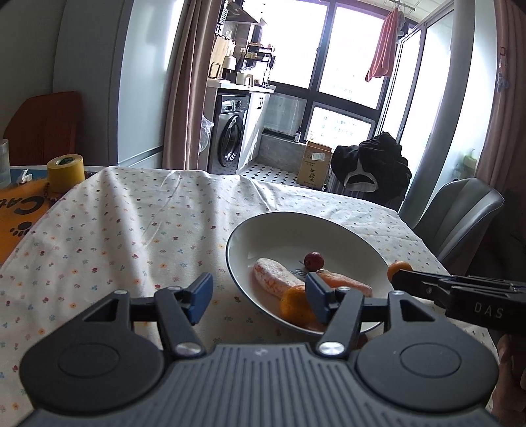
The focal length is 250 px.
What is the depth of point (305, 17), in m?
2.055
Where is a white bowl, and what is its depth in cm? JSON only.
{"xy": [283, 237], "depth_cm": 33.0}
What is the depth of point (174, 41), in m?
0.839
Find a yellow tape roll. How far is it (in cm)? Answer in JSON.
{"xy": [64, 169], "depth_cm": 32.9}
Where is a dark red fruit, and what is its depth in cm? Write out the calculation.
Position in the image: (313, 261)
Edges: (304, 265), (322, 257)
Apparent size = sqrt((322 - 304)**2 + (265 - 257)**2) = 20 px
Real size ~ 2.5 cm
Depth = focal length * real size / apparent size = 250 * 2.5 / 20 = 31.2 cm
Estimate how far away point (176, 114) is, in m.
1.063
